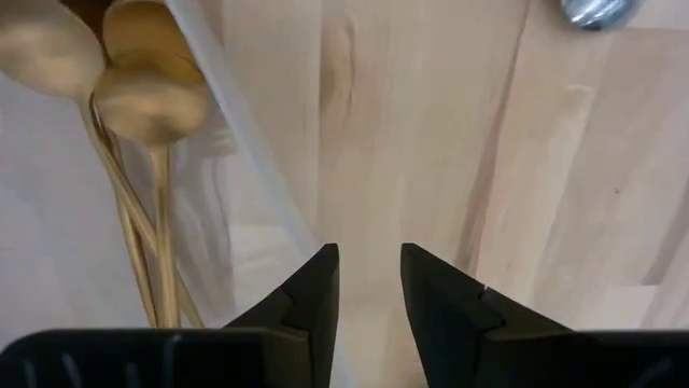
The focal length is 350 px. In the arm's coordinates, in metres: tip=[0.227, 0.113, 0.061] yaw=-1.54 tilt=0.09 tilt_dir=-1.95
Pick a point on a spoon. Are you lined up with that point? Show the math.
Spoon: at (596, 15)
Going straight down, the gripper lands at: (350, 175)
Error right in the image ≈ 0.111 m
Error up in the image ≈ 0.075 m
Image right, in the arm's axes = (cos(yaw), sin(yaw)) = (cos(-1.54), sin(-1.54)) = (0.031, -1.000)
Image up, in the arm's axes = (-sin(yaw), cos(yaw)) = (1.000, 0.031)
Move = error right × image right + error up × image up = 0.111 × (0.031, -1.000) + 0.075 × (1.000, 0.031) = (0.078, -0.109) m
Goal = tip + move = (0.227, 0.113) + (0.078, -0.109) = (0.305, 0.004) m
Distance to move = √(0.078² + (-0.109)²) = 0.134 m
Lined up (within 0.02 m)? 0.134 ≥ 0.02, so no
